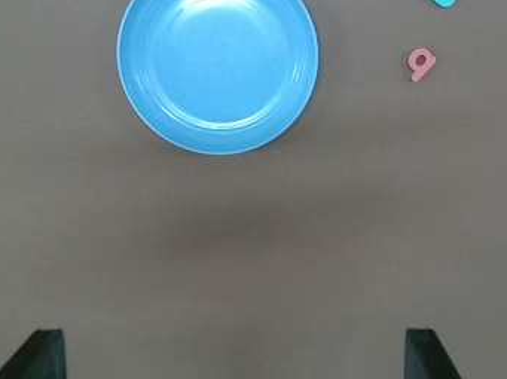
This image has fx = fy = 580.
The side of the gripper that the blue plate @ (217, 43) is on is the left.
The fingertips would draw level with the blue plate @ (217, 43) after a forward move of 43.0 centimeters.
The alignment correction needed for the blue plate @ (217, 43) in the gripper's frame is 4.7 centimeters to the left and 10.6 centimeters up.
